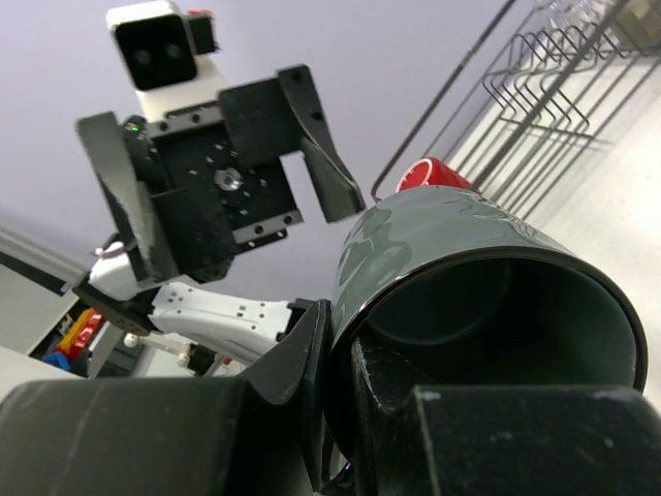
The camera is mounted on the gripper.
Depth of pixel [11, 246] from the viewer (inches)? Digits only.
28.0

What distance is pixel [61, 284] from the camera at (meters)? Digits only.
0.923

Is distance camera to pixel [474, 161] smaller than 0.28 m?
no

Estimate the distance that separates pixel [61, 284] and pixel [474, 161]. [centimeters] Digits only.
92.5

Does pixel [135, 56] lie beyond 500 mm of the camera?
no

